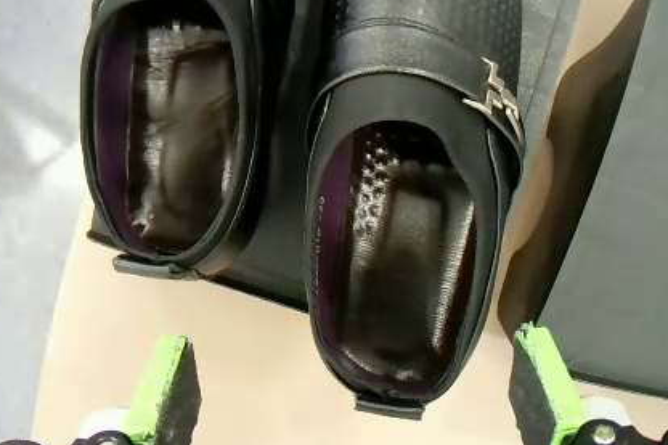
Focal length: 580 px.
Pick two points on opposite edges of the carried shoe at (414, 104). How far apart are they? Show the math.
Real span ≈ 7.1 cm
Edge pixels: (316, 99), (518, 111)
Span in pixels = √((518 - 316)² + (111 - 99)²) = 202 px
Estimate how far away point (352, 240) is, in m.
0.205
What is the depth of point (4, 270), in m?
1.167
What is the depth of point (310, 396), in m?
0.355
